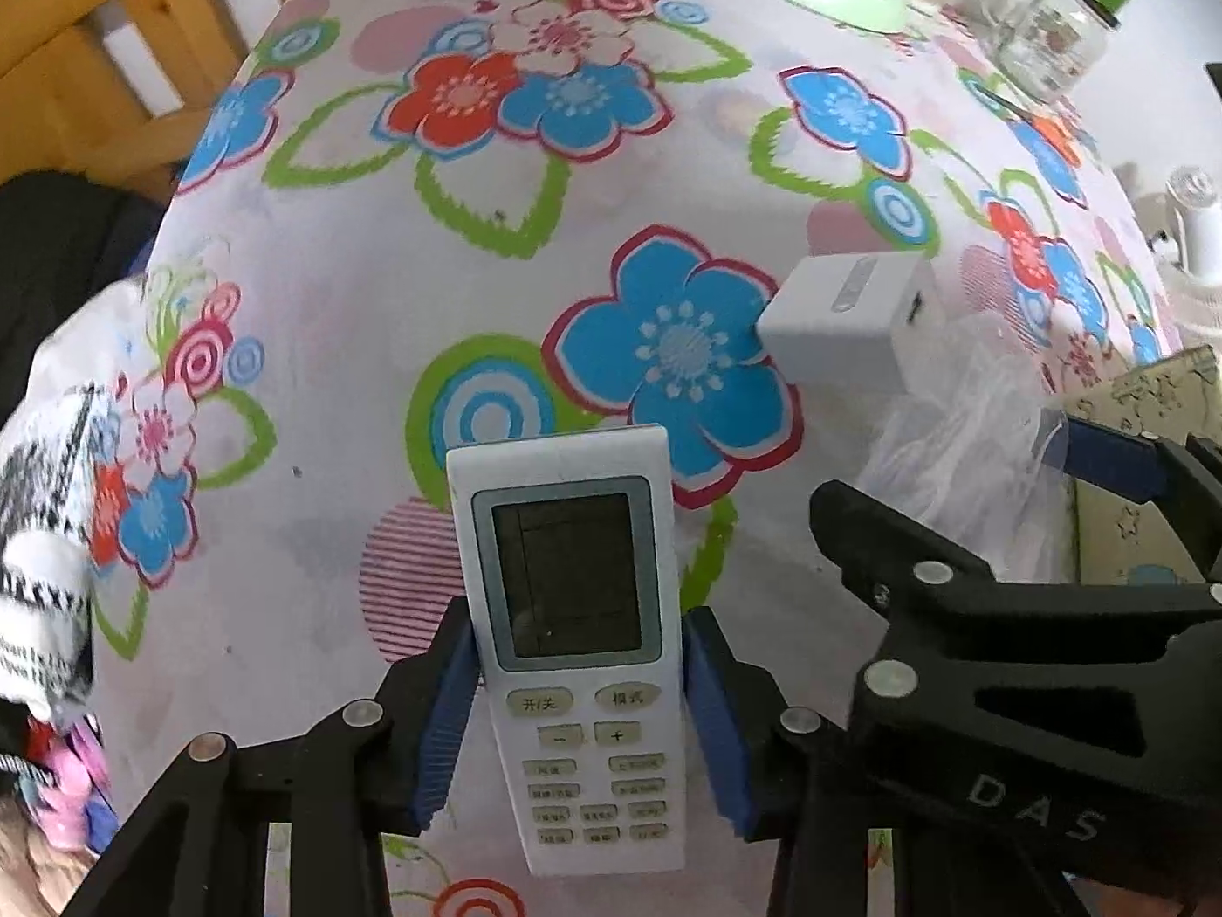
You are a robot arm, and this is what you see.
Operator: How wide is the white remote control @ (563, 526), for grasping purposes? Report lengths in mm.
Robot: 42 mm
